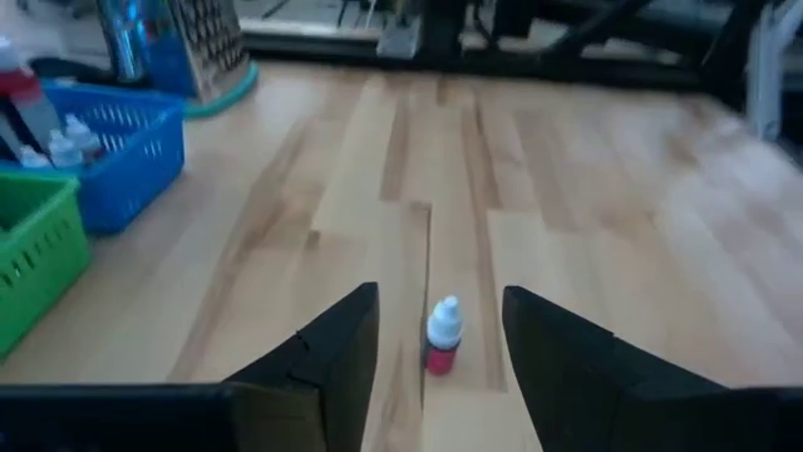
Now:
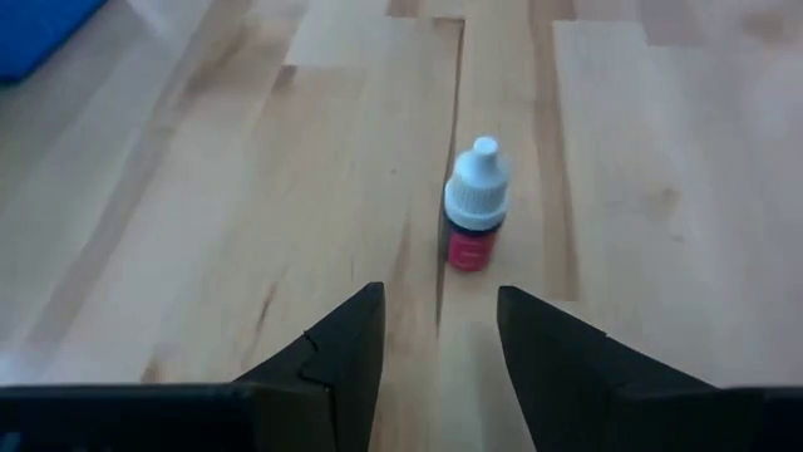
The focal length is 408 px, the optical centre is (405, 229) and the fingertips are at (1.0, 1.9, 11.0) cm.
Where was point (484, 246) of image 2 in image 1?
[449, 359]
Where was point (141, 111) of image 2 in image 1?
[210, 260]
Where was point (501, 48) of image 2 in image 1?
[455, 227]
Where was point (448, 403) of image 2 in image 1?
out of view
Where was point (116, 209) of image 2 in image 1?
[197, 333]
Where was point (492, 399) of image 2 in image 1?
out of view
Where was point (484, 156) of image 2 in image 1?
[451, 307]
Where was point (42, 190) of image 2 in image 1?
[141, 314]
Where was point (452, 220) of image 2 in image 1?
[430, 341]
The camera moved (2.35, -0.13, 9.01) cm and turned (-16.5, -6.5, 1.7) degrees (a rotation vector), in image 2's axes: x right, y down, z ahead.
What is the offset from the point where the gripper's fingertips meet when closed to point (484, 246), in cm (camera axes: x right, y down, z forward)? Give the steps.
In image 1: (449, 359)
Lens distortion: small
Corrected for the turn = (449, 359) rotated by (16.5, 6.5, -1.7) degrees = (496, 237)
Disparity in x = 496 - 484 = 12 px
Pixels from centre = 496 - 405 = 91 px
Depth = (focal length × move right - pixels from centre × move ahead) / disparity = (408 × 2.35 - 91 × 9.01) / 12 = (958.8 - 819.91) / 12 = 138.89 / 12 = 11.6 cm
Right of the camera = (x - centre x) × depth / focal length = (484 - 405) × 11.6 / 408 = 2.2 cm
Down from the camera = (y - centre y) × depth / focal length = (246 - 229) × 11.6 / 408 = 0.5 cm
From the fingertips = (right, down, depth) - fingertips = (2.2, 0.5, 11.6) - (1.0, 1.9, 11.0) = (1.2, -1.4, 0.6) cm
Would the fingertips close on that exact spot? maybe
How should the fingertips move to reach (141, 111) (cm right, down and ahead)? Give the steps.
In image 1: (210, 260)
Lens distortion: small
Corrected for the turn = (210, 260) rotated by (16.5, 6.5, -1.7) degrees = (261, 147)
Disparity in x = 261 - 141 = 120 px
Pixels from centre = 261 - 405 = -144 px
Depth = (focal length × move right - pixels from centre × move ahead) / disparity = (408 × 2.35 - (-144) × 9.01) / 120 = (958.8 - (-1297.44)) / 120 = 2256.24 / 120 = 18.8 cm
Right of the camera = (x - centre x) × depth / focal length = (141 - 405) × 18.8 / 408 = -12.2 cm
Down from the camera = (y - centre y) × depth / focal length = (111 - 229) × 18.8 / 408 = -5.4 cm
From the fingertips = (right, down, depth) - fingertips = (-12.2, -5.4, 18.8) - (1.0, 1.9, 11.0) = (-13.2, -7.3, 7.8) cm
Would the fingertips close on that exact spot? no
